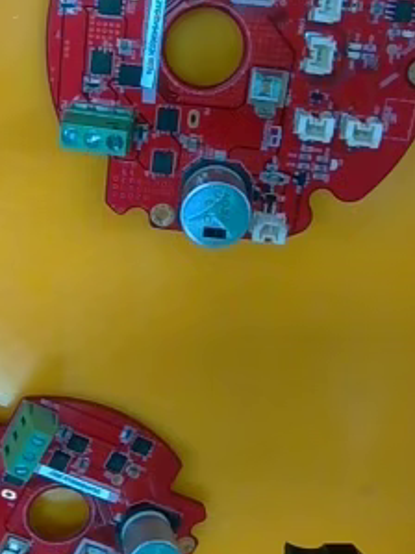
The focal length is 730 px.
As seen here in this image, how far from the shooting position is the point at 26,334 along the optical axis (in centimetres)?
20.2

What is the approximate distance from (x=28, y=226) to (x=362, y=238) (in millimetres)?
91

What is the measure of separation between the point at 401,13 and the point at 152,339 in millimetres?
107

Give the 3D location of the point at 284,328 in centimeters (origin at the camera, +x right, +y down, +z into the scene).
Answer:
(2.2, 1.5, 21.4)

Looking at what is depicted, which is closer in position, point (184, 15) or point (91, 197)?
point (184, 15)

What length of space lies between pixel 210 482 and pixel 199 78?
0.420 ft

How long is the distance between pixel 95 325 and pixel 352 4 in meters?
0.106

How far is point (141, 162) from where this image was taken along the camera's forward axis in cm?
17.8

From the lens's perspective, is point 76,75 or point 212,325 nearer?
point 76,75

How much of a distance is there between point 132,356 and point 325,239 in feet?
0.207

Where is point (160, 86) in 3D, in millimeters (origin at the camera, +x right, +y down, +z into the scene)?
(-11, -45, 171)

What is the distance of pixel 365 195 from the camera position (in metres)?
0.182

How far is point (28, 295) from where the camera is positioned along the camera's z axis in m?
0.197

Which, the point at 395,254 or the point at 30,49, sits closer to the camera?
the point at 30,49

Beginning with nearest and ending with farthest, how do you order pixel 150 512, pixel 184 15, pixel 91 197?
pixel 184 15, pixel 91 197, pixel 150 512

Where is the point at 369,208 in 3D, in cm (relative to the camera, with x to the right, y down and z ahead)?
(4.3, -1.9, 20.1)

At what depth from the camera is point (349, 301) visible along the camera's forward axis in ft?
0.700

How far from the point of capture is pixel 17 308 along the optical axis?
0.198m

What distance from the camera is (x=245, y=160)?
0.178 metres

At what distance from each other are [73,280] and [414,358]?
104 mm

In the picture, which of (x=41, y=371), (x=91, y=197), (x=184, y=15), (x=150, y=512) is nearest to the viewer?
(x=184, y=15)

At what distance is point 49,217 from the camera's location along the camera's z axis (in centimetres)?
18.7

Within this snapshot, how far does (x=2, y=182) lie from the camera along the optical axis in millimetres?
181
